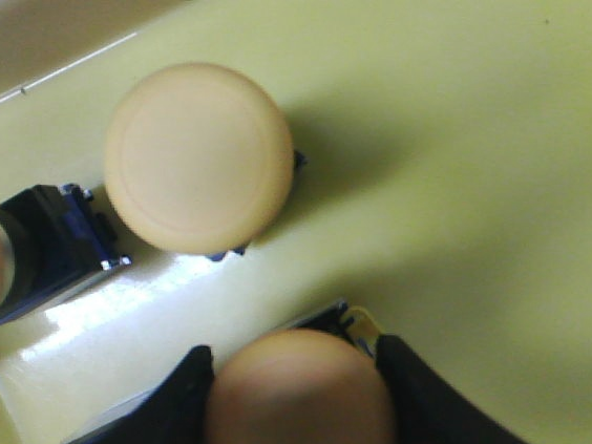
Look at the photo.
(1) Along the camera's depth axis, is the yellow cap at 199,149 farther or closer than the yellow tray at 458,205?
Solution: closer
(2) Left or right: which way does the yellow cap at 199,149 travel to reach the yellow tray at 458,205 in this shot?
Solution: right
